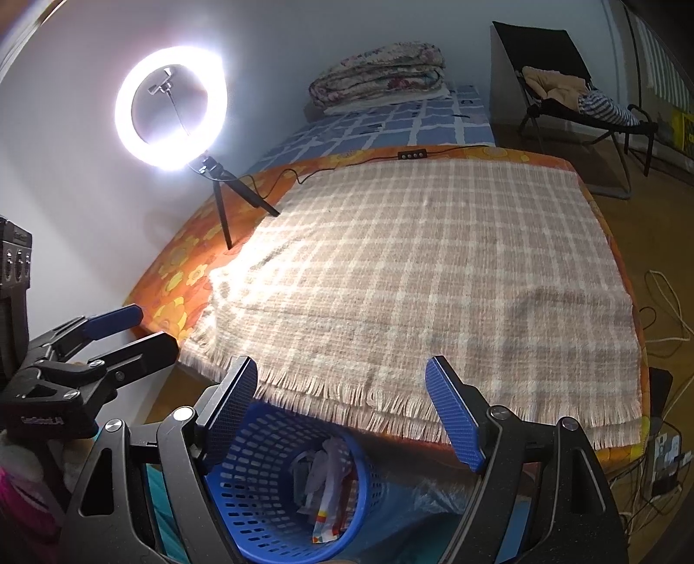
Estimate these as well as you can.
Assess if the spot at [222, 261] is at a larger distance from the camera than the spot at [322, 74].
no
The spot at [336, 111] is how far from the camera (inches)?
About 47.0 inches from the camera.
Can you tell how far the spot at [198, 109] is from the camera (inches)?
14.3 inches from the camera.
